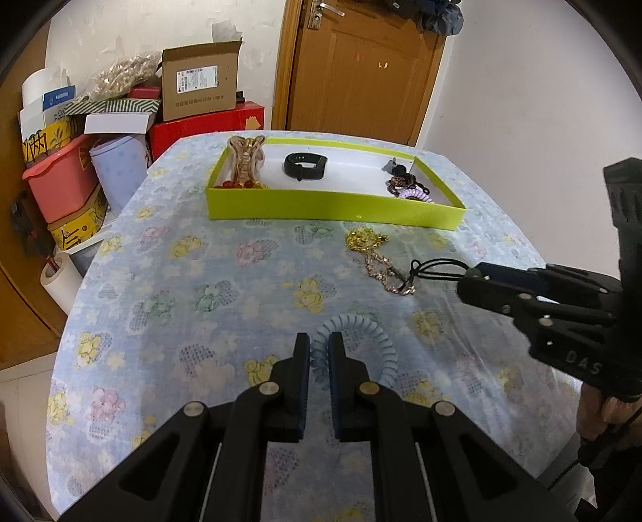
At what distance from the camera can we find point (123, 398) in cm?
10.0

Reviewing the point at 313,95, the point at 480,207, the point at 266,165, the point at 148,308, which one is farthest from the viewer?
the point at 313,95

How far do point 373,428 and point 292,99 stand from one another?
1076 millimetres

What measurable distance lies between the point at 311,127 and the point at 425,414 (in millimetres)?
1129

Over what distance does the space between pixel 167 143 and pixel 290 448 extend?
841 mm

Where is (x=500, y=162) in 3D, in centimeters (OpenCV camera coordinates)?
(95.4, -58.9, 92.0)

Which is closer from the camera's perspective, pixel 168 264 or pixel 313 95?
pixel 168 264

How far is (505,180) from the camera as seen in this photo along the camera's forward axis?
938 mm

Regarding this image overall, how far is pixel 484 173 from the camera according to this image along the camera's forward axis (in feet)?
3.397

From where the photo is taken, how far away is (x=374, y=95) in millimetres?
941

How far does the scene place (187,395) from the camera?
0.373 feet

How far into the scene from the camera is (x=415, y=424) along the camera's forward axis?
0.063 m

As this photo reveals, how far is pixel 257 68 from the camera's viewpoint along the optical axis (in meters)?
0.672

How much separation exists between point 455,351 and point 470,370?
0.064 feet

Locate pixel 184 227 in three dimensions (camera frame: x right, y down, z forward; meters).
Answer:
(-0.125, -0.045, 0.205)

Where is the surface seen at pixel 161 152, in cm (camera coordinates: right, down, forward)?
(-50.1, -39.4, 60.1)

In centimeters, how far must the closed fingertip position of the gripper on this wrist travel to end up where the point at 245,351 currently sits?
4.5

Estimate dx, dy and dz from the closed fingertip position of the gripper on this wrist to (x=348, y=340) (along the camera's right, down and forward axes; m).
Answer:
(0.020, 0.006, 0.022)

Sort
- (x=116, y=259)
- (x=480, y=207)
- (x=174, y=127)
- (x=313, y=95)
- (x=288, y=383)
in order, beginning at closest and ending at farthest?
1. (x=288, y=383)
2. (x=116, y=259)
3. (x=480, y=207)
4. (x=174, y=127)
5. (x=313, y=95)

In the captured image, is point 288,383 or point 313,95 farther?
point 313,95

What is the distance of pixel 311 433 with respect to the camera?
0.368 feet

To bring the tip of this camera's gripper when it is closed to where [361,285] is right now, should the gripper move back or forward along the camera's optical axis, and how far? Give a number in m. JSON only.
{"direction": "forward", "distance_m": 0.056}

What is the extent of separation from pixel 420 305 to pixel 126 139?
773mm

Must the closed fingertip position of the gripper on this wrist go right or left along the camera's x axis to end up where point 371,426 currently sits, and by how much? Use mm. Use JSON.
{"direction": "right", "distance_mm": 17}

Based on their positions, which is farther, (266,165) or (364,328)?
(266,165)

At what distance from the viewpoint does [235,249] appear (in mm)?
193

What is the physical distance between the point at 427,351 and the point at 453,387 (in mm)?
33
